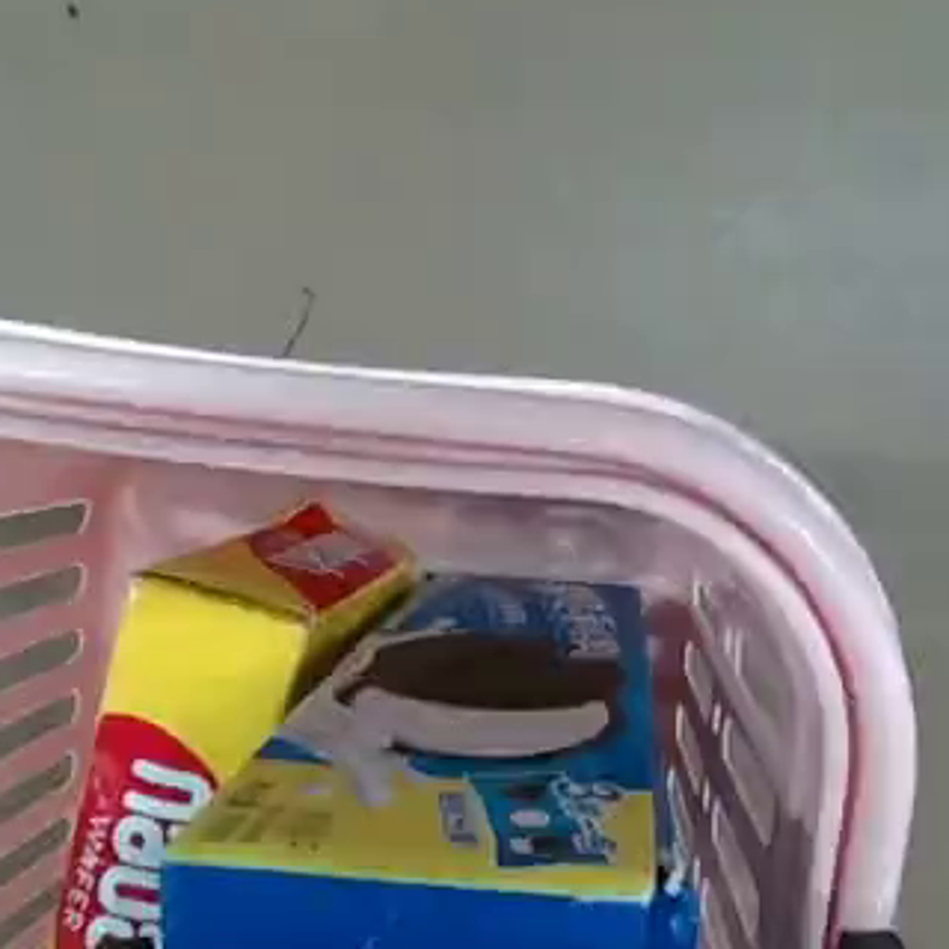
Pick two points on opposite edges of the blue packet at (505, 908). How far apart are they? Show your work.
True size ≈ 6.4 cm
Endpoints: (164, 908), (695, 908)
Size in the image = 695 - 164 = 531 px
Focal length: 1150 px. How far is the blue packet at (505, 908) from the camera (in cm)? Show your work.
Depth = focal length × true size / size in the image = 1150 × 6.4 / 531 = 13.9 cm
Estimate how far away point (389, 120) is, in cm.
29.3
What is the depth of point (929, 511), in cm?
30.2
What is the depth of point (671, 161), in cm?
29.2
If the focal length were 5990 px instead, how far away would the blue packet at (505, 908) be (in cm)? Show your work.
Depth = focal length × true size / size in the image = 5990 × 6.4 / 531 = 72.2 cm
